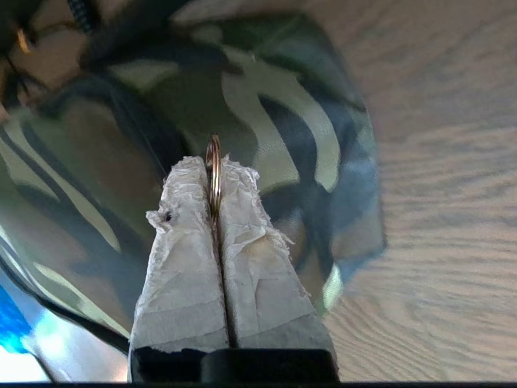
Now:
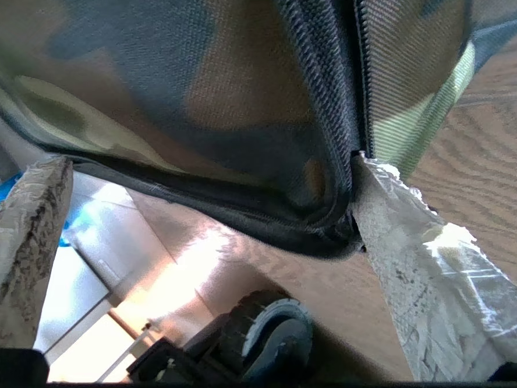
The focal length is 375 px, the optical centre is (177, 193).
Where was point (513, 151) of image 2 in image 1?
[385, 329]
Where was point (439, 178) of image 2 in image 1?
[345, 340]
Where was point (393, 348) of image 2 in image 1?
out of view
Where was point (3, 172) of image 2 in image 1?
out of view
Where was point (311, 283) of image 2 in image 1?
out of view
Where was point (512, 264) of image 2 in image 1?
out of view
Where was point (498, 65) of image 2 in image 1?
[364, 275]
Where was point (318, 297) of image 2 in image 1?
out of view
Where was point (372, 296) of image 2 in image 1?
out of view
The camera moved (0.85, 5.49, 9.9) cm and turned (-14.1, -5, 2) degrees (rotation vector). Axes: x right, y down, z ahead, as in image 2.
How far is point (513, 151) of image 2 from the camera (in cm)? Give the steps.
In image 1: (385, 329)
Lens distortion: too large to triangulate
Depth: about 21.7 cm
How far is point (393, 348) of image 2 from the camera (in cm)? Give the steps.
In image 1: out of view, so can't triangulate
Depth: about 43.8 cm
